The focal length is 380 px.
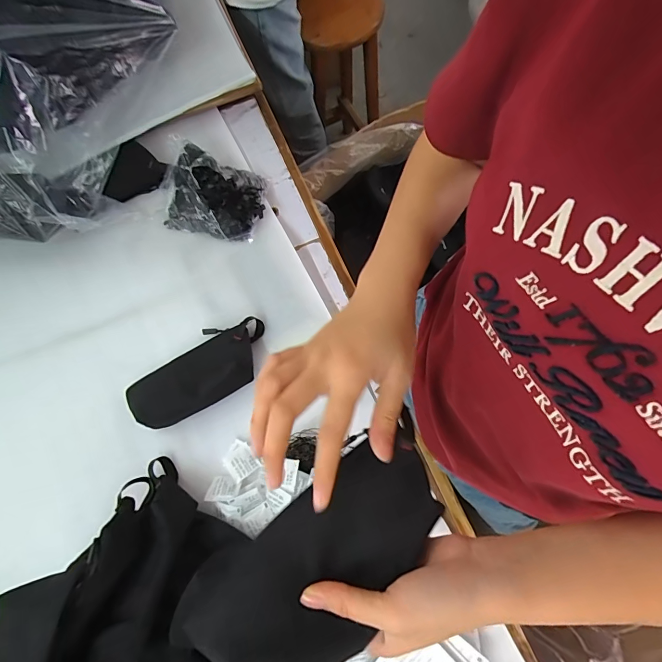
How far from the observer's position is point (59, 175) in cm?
59.2

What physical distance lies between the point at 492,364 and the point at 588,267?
10.6cm

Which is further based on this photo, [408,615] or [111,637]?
[111,637]

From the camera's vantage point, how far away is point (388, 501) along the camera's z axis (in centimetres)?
27.6

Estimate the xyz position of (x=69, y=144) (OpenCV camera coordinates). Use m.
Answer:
(-0.387, -0.276, 0.560)

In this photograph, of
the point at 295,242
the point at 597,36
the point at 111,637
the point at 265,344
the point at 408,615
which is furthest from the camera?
the point at 295,242

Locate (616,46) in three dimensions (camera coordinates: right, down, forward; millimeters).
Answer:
(124, -123, 164)

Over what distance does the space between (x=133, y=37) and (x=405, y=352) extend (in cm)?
65.2

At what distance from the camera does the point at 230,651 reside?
0.743 ft

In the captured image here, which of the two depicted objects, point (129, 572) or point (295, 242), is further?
point (295, 242)

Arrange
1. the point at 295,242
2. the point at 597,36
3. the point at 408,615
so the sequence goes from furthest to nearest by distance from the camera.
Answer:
the point at 295,242
the point at 408,615
the point at 597,36

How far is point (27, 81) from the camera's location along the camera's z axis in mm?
496

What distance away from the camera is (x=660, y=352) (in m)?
0.171

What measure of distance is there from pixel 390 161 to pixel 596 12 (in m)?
0.840

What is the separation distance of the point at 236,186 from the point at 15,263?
36.4 centimetres

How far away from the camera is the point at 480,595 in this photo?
0.764ft

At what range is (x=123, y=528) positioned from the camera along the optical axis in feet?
1.442

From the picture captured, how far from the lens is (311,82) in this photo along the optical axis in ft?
3.303

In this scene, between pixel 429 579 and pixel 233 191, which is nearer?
pixel 429 579

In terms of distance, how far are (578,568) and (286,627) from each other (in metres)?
0.190

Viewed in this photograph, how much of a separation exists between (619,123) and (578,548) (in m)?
0.257

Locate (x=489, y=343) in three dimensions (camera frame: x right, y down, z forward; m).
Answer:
(0.115, 0.009, 0.276)

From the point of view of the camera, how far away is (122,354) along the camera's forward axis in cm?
59.0
